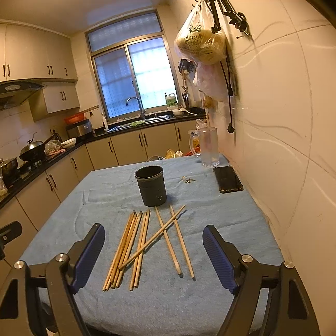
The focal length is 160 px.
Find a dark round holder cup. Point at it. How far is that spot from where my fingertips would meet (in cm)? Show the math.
Where the fingertips would meet: at (153, 227), depth ≈ 12.9 cm
Dark round holder cup: at (151, 185), depth ≈ 43.0 cm
Ahead = object depth - fingertip depth = 43.0 - 12.9 = 30.1 cm
Right of the fingertips ≈ -0.4 cm
Down from the fingertips ≈ -2.9 cm
Straight-line distance = √(ahead² + right² + down²) = √(30.1² + (-0.4)² + (-2.9)²) = 30.2 cm
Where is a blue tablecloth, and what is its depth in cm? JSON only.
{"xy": [214, 215], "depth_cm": 37.5}
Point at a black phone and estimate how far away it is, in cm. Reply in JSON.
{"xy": [227, 179], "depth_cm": 48.5}
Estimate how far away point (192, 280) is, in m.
0.239
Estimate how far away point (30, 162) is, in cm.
121.6
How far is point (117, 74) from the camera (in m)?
1.894
